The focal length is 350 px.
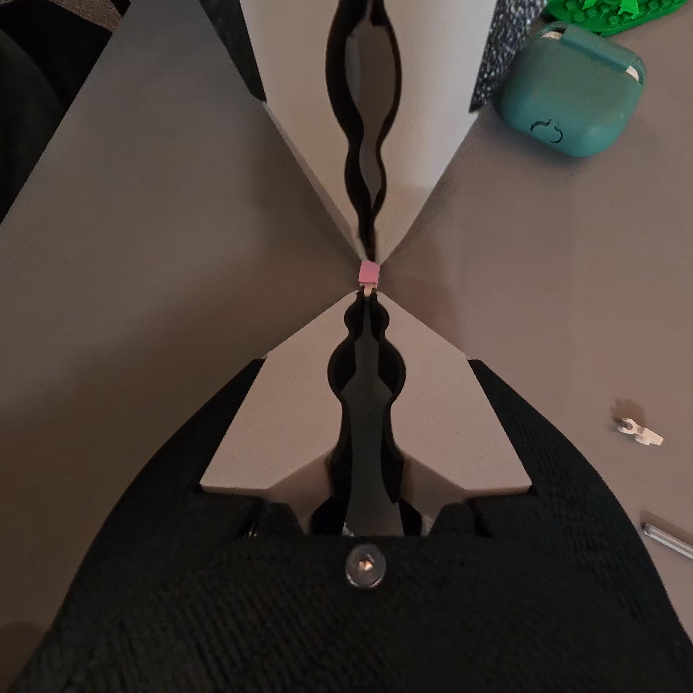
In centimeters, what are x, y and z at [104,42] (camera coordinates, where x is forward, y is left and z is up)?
(28.5, 19.9, 25.4)

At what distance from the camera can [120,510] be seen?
0.07m

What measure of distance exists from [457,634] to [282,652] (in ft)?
0.07

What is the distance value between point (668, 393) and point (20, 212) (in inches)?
11.93

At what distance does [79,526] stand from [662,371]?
0.25 m

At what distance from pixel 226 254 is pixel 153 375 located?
0.201 ft

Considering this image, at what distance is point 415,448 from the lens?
72 mm

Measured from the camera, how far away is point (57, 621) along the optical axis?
0.05m

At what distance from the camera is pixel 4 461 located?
15.6 centimetres

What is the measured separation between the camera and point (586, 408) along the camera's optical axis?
142 millimetres

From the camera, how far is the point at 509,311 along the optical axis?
14.9 cm

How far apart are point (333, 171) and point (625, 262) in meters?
0.14

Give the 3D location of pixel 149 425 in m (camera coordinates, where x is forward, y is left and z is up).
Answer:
(0.154, 0.081, -0.032)

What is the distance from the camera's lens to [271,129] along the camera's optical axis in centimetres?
16.6

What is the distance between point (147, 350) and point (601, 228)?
214 millimetres

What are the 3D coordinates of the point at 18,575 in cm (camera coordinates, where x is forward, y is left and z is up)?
(15.0, 12.6, -8.8)

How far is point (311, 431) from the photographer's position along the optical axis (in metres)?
0.08

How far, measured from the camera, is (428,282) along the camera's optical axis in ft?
0.50
